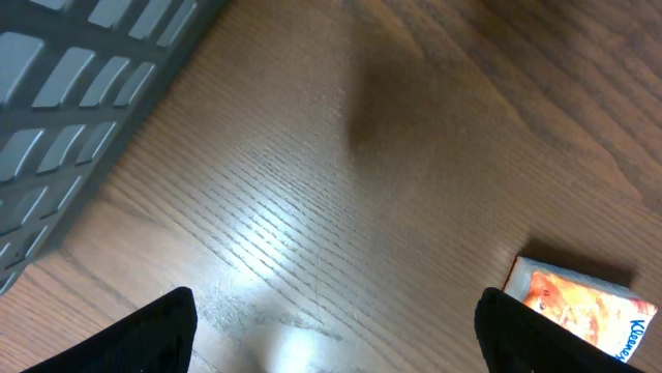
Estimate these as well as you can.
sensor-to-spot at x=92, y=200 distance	22.8 cm.
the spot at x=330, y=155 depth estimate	21.4 cm.
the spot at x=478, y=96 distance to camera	20.2 cm.
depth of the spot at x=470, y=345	23.1 cm.
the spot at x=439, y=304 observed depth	22.7 cm.
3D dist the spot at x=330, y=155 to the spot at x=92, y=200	16.7 cm.
